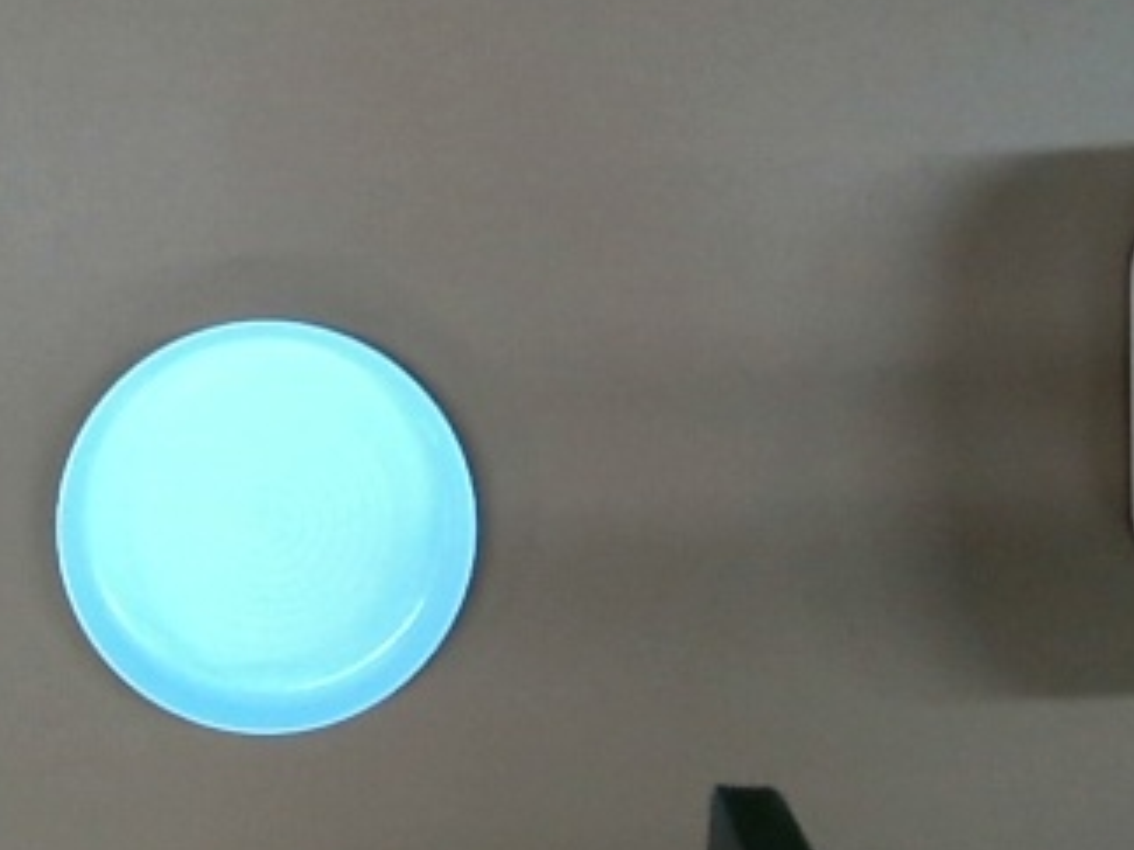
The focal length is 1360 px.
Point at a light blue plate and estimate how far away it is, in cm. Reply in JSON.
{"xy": [267, 491], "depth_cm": 61.5}
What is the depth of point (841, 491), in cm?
63.0
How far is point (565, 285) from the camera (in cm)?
61.9
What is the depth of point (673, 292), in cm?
62.2
